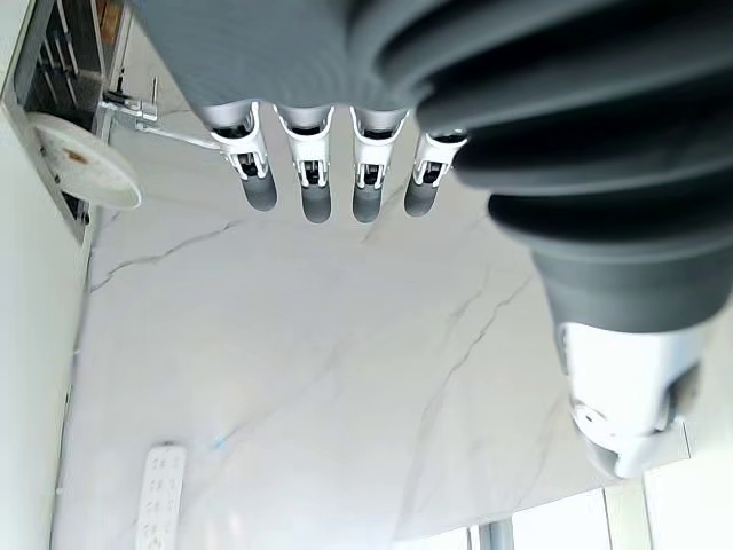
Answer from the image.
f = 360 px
- camera range to the spot at pixel x=162, y=425: 20.6 inches.
- estimated depth of the spot at pixel x=507, y=299: 36.8 inches.
- depth reading for the spot at pixel x=25, y=79: 11.1 inches.
- the spot at pixel x=349, y=222 distance to camera: 29.9 inches.
- the spot at pixel x=92, y=407 depth value: 19.4 inches.
- depth reading for the spot at pixel x=204, y=510: 20.3 inches.
